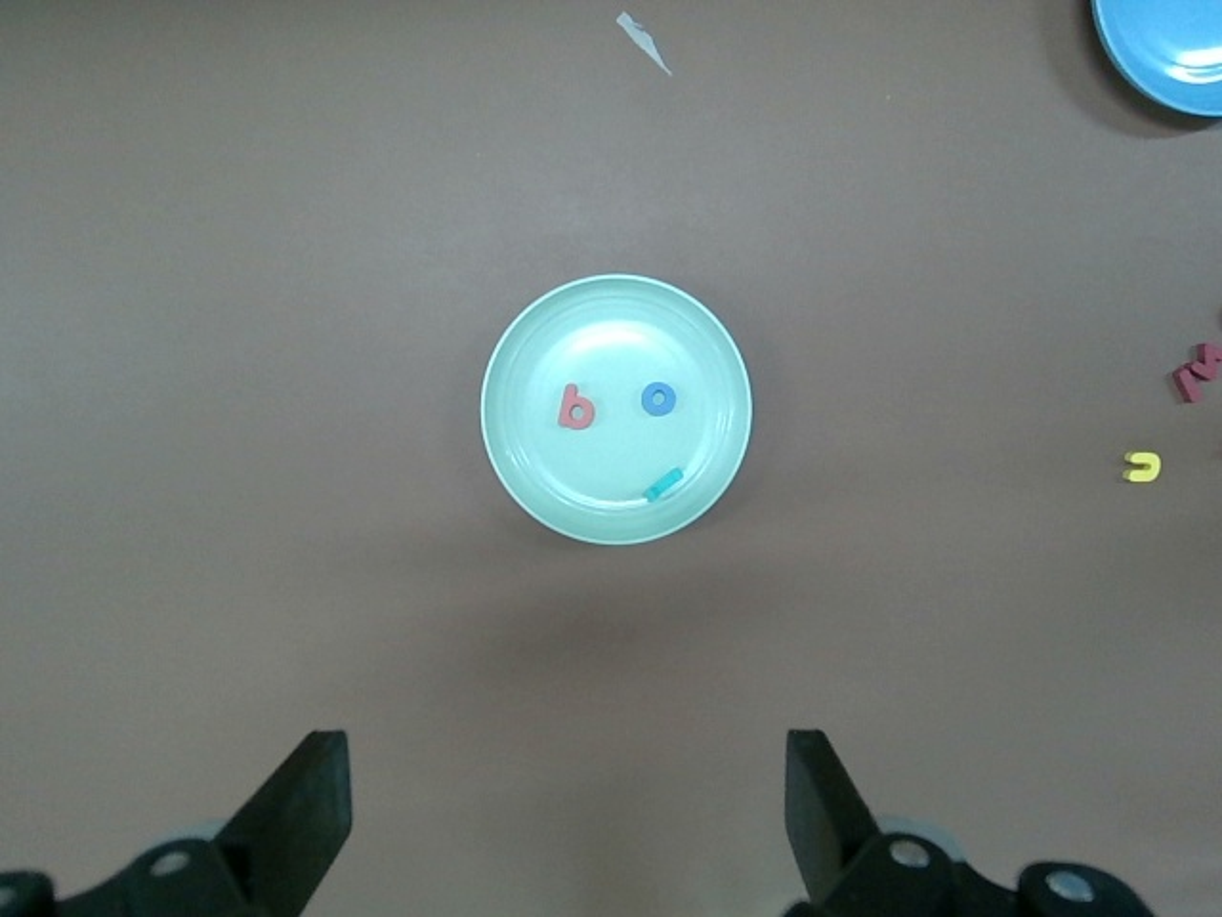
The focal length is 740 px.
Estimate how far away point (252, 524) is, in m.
0.572
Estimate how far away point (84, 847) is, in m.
0.611
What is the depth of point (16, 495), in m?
0.563
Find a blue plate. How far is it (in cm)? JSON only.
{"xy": [617, 390], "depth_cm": 55.7}
